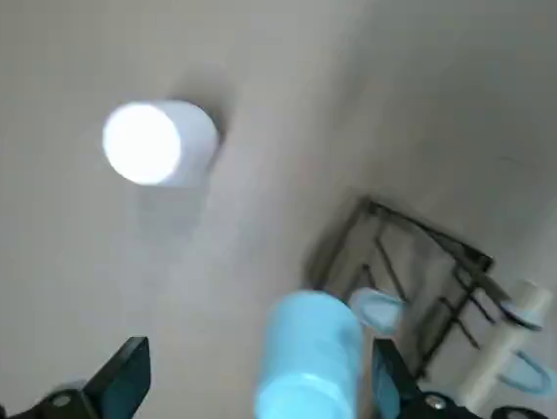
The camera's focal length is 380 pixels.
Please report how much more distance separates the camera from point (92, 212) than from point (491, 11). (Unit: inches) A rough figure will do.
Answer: approximately 2 inches
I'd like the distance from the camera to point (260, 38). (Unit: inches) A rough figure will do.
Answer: approximately 13 inches
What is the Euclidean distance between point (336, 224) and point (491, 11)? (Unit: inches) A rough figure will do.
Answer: approximately 9 inches
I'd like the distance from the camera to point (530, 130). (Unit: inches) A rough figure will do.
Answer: approximately 13 inches
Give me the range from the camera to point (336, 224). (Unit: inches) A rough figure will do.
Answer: approximately 14 inches
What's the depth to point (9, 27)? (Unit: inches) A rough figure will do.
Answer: approximately 14 inches
